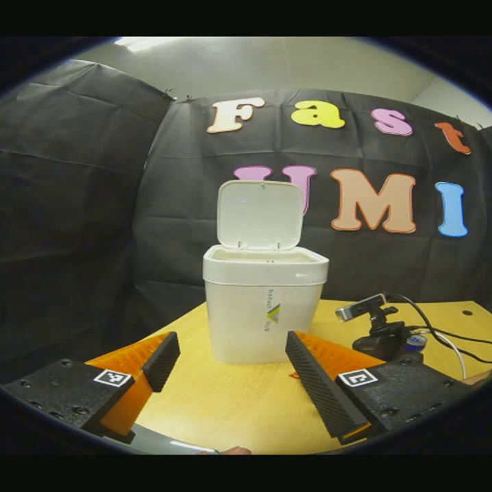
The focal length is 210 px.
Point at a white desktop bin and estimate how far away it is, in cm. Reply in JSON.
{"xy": [264, 313], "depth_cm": 35.1}
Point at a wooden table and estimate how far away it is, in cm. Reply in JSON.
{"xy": [236, 404], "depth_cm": 27.7}
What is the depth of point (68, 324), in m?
0.59
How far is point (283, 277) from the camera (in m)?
0.33
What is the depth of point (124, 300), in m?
0.90
